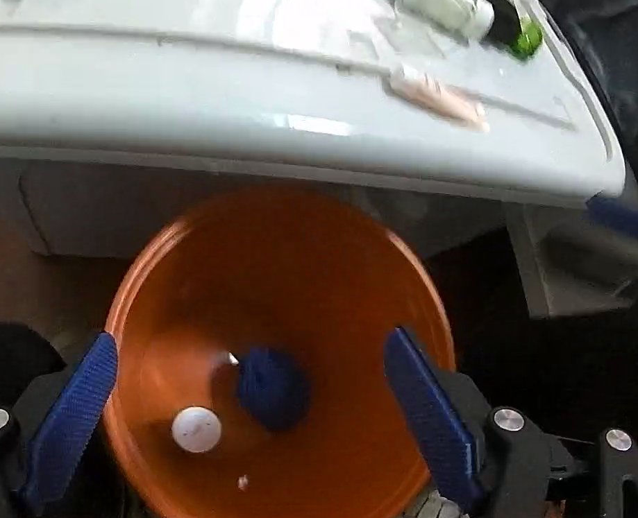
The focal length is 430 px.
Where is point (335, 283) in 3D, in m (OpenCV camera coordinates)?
(0.014, 0.021, 0.366)

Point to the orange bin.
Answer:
(181, 262)

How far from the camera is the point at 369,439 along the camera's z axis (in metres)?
0.342

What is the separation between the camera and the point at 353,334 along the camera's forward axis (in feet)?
1.269

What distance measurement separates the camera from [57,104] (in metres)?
0.158

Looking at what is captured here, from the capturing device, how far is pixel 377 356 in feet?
1.203

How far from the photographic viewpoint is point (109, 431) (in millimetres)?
195

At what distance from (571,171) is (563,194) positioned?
0.026 metres

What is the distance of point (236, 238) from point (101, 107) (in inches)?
6.14

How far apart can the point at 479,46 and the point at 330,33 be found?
0.159m

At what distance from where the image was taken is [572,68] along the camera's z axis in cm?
39.0

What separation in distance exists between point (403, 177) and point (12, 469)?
0.224m

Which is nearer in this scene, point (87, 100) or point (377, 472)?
point (87, 100)

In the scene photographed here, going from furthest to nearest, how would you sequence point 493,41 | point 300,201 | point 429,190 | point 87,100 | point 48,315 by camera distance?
point 48,315 > point 493,41 > point 300,201 > point 429,190 > point 87,100

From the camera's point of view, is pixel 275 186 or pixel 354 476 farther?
pixel 354 476

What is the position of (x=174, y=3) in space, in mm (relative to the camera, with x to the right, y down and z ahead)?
(-80, -150, 208)

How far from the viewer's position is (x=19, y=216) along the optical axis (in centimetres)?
30.5

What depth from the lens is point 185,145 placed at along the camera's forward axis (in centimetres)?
18.3
